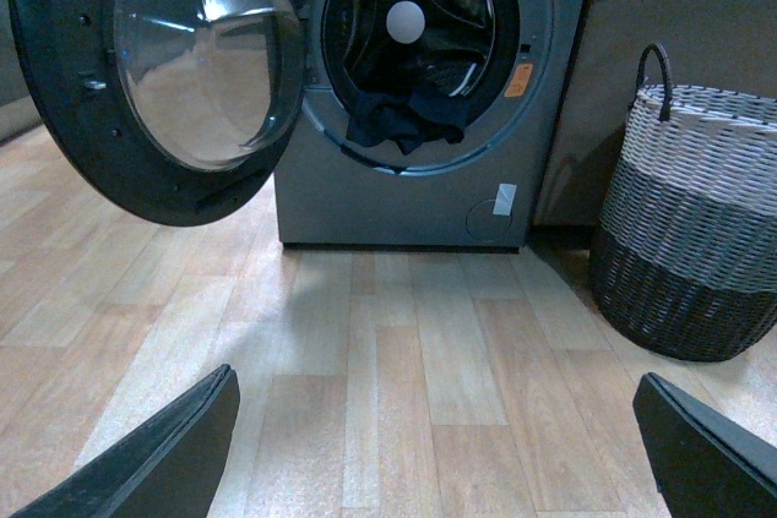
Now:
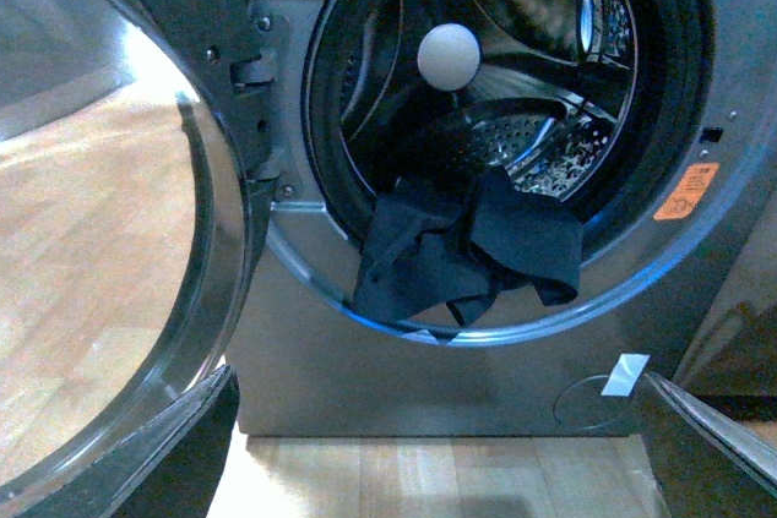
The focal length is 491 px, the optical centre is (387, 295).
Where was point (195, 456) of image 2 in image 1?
on the gripper
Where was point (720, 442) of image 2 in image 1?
on the gripper
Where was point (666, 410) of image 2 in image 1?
on the gripper
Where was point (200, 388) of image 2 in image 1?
on the gripper
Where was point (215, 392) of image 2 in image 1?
on the gripper
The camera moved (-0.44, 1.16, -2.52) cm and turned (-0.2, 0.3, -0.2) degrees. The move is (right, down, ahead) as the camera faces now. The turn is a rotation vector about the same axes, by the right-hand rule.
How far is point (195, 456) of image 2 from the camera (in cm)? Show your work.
Match in image 1: it moves with the camera, so can't triangulate
Estimated depth ≈ 8.2 cm
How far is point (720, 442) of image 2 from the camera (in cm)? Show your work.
Match in image 1: it moves with the camera, so can't triangulate
Estimated depth ≈ 7.7 cm
